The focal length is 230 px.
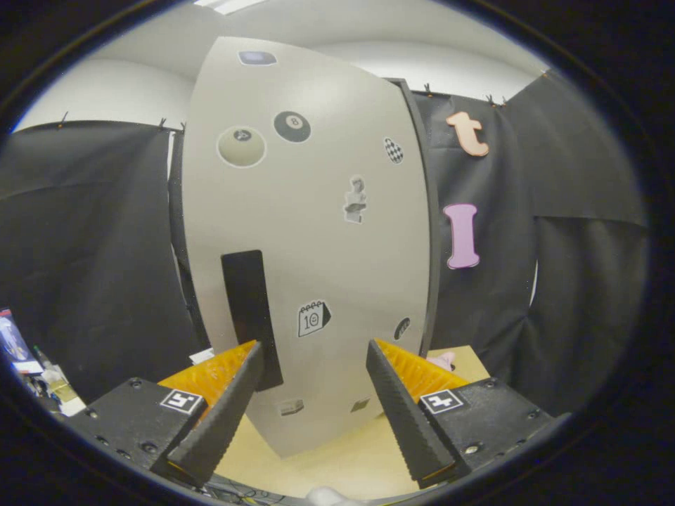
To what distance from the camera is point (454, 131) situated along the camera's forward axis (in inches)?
33.12

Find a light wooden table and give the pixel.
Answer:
(331, 457)

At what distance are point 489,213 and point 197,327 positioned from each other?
160.1 centimetres

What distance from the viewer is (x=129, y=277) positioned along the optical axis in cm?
75.1

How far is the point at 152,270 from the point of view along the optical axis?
852 millimetres

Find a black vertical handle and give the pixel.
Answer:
(250, 316)

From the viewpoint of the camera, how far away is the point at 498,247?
90.1cm

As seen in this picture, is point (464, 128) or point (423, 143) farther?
point (464, 128)

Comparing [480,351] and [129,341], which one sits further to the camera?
[480,351]

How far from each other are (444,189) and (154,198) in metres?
1.386

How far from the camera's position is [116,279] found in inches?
27.42

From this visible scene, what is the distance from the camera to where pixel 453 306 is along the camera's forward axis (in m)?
0.977

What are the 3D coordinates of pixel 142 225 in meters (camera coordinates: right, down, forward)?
(-0.941, -0.172, 0.821)

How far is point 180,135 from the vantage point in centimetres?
99.0

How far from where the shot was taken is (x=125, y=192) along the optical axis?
746 millimetres

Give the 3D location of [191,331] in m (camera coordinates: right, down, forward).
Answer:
(-0.770, 0.481, 0.985)

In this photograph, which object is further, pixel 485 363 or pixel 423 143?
pixel 485 363

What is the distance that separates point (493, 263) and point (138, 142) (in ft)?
6.527

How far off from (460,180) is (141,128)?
5.668 feet
